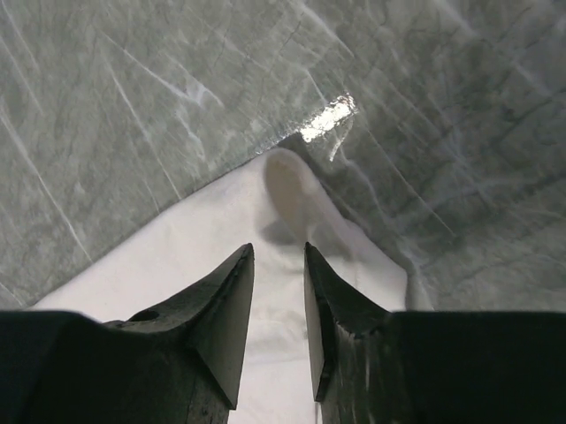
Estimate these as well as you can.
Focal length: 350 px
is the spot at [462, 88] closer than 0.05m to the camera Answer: nope
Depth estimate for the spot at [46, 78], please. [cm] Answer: Depth: 18.5cm.
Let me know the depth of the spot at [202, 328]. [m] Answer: It's about 0.068m away.
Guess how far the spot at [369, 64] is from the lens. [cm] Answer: Approximately 11.7cm.
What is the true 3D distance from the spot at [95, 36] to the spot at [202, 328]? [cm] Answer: Looks like 15.6cm.
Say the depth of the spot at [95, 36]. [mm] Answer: It's roughly 159mm from the lens.
